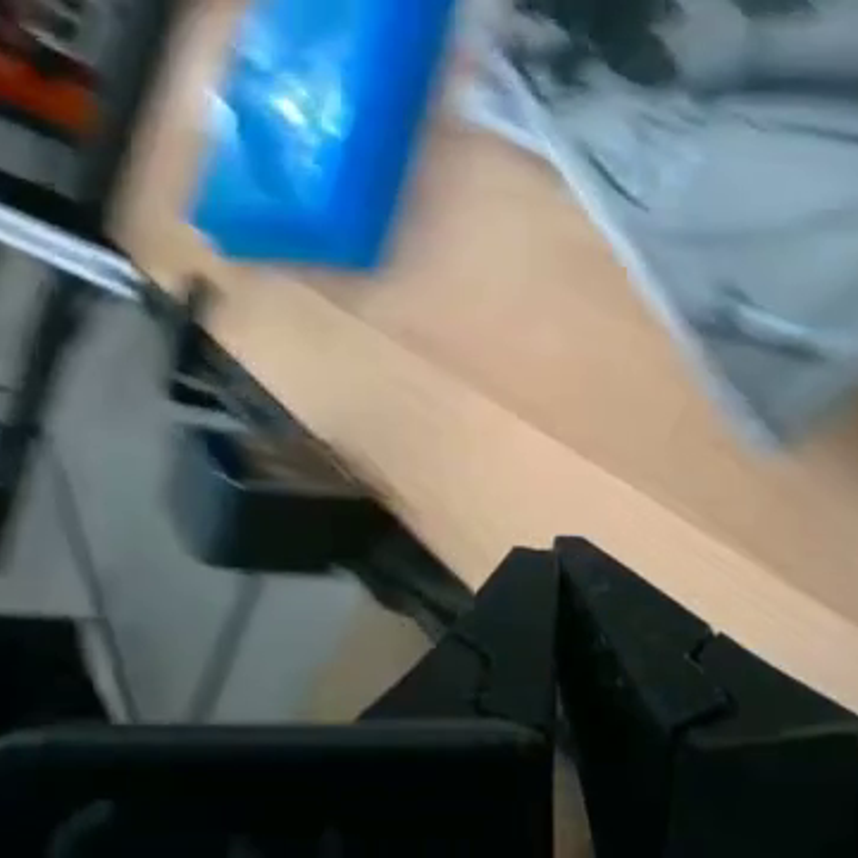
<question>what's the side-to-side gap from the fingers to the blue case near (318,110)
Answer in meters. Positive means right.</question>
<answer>-0.069</answer>
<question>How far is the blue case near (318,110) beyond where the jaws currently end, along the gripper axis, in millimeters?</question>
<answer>201</answer>
